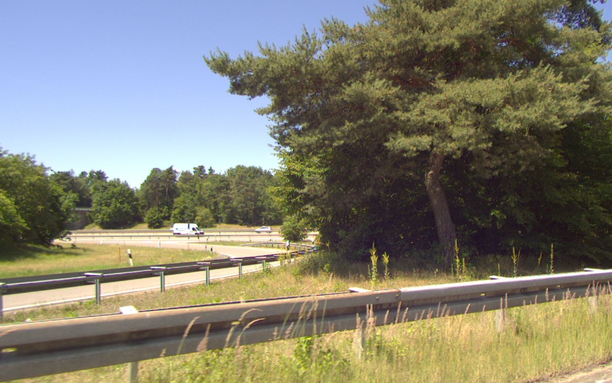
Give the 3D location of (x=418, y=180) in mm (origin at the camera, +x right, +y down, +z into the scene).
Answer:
(3357, -316, 12975)

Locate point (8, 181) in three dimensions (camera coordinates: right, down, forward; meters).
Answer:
(-26.15, -0.78, 40.06)

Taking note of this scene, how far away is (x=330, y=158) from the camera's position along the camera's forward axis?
1346 centimetres

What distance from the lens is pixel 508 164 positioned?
13.1 metres

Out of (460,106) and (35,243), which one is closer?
(460,106)

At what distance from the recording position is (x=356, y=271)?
455 inches

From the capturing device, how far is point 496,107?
364 inches

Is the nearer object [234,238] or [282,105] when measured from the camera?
[282,105]

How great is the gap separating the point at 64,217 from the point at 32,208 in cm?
974

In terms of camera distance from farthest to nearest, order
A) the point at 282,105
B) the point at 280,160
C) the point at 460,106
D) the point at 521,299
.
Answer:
the point at 280,160 → the point at 282,105 → the point at 460,106 → the point at 521,299

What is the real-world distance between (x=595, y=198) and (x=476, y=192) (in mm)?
3171

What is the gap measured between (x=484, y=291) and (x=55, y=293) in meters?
11.3

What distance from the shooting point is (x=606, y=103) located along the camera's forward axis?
39.2ft

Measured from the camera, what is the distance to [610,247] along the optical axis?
1344 cm

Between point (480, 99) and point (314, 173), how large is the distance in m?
9.18

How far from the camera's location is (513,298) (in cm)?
459

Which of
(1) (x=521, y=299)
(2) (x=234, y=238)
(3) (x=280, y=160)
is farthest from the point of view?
(2) (x=234, y=238)

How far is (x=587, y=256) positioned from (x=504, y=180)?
4669mm

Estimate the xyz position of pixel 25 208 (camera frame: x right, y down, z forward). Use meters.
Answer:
(-26.79, 1.59, 43.39)

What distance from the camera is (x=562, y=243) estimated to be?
13171mm

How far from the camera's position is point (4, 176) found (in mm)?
40187

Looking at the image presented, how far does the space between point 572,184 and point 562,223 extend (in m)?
2.79

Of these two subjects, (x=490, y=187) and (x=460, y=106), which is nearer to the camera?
(x=460, y=106)
